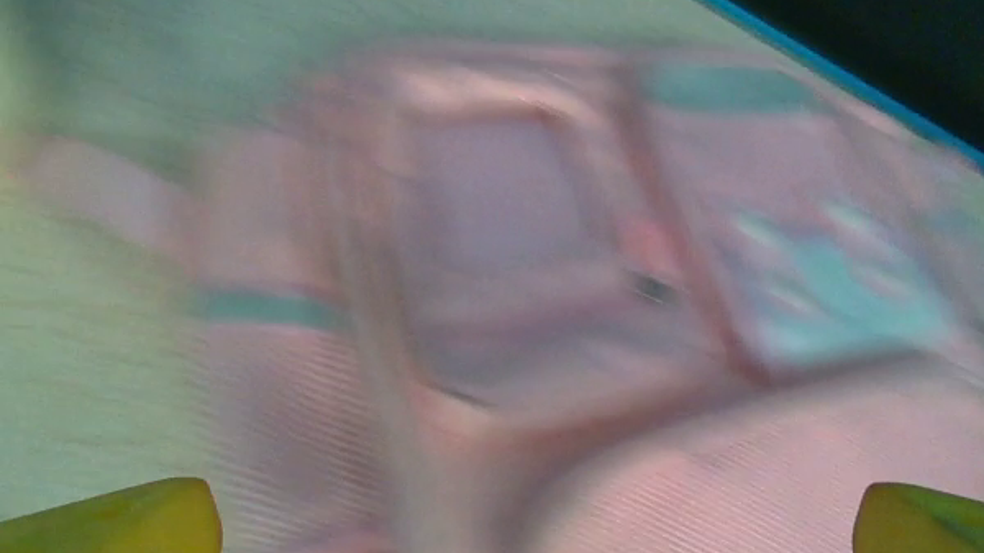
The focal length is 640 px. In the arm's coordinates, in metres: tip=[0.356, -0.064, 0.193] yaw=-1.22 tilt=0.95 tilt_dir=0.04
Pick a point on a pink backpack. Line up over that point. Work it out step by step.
Pink backpack: pixel (656, 547)
Spot straight below the gripper: (355, 543)
Gap right in the image ≈ 0.086 m
Gap up in the image ≈ -0.002 m
Image right, in the arm's axes = (cos(yaw), sin(yaw)) = (cos(-1.22), sin(-1.22)) = (0.344, -0.939)
Image up, in the arm's axes = (-sin(yaw), cos(yaw)) = (0.939, 0.344)
Move = gap right * image right + gap up * image up = 0.086 * (0.344, -0.939) + (-0.002) * (0.939, 0.344) = (0.028, -0.081) m
Target = tip + move = (0.356, -0.064) + (0.028, -0.081) = (0.384, -0.145) m
Length of the move = sqrt(0.028^2 + (-0.081)^2) = 0.086 m
Already lined up (within 0.02 m)? 0.086 >= 0.02, so no
